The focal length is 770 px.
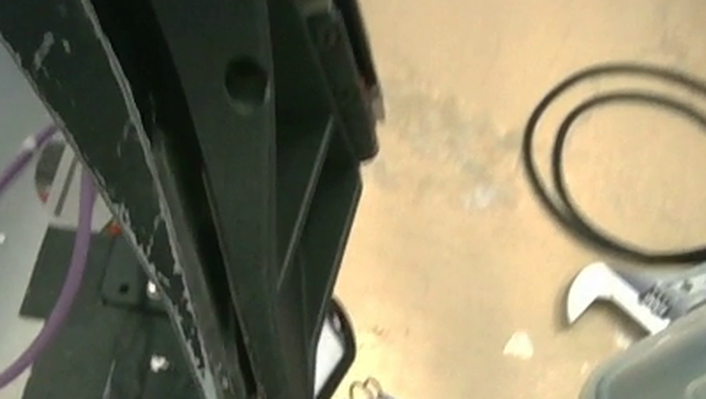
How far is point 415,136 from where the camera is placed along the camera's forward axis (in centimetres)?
56.1

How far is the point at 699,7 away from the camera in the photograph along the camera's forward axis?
2.138 ft

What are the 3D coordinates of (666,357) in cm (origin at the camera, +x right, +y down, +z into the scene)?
(12.9, 6.6, 31.9)

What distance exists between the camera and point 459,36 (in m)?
0.616

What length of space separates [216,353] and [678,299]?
16.48 inches

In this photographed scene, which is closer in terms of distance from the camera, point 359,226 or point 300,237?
point 300,237

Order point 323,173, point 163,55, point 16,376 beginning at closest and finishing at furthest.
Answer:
1. point 163,55
2. point 323,173
3. point 16,376

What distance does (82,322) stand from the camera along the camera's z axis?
0.458 m

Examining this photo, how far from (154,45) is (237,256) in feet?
0.139

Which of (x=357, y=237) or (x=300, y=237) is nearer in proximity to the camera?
(x=300, y=237)

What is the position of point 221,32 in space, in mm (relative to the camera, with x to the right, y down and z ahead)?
(-23, -29, 139)

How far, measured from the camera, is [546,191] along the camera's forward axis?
54.4 cm

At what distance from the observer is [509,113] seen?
579mm

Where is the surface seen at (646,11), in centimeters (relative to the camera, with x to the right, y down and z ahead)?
(23.2, -14.7, 64.6)

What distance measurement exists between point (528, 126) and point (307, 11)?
426mm

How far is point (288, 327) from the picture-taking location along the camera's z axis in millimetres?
161

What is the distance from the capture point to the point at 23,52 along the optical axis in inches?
5.49

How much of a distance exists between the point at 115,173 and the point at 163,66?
23mm

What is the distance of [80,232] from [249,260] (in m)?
0.380

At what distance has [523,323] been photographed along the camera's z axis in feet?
1.607

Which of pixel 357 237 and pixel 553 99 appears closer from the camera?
pixel 357 237

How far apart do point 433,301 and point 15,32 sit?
15.13 inches

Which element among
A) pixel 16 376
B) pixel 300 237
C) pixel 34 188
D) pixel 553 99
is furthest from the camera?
pixel 553 99
